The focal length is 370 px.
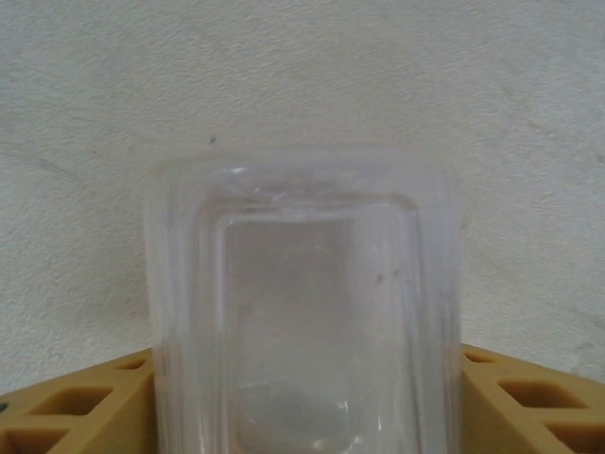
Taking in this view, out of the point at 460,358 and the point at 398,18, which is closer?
the point at 460,358

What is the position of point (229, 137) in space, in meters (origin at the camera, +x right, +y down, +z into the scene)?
(-0.021, -0.026, 0.111)

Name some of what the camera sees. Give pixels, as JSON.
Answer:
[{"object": "clear bottle", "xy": [302, 303]}]

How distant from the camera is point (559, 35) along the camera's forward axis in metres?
0.129

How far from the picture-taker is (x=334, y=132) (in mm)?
117

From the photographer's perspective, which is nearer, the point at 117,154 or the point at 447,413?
the point at 447,413

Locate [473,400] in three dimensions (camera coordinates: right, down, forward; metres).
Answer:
(0.030, 0.031, 0.063)

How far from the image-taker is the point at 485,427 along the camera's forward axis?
0.194ft

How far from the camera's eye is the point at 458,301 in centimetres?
12.6

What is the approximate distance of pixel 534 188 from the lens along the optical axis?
0.130 meters

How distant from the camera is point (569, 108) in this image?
0.131 m

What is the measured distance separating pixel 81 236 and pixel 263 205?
0.174 feet

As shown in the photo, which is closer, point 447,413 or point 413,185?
point 447,413

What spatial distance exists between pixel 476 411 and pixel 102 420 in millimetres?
64

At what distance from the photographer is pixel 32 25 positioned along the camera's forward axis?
101 mm

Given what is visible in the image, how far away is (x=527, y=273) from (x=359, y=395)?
2.92 inches

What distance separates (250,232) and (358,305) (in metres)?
0.042

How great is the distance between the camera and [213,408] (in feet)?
0.353
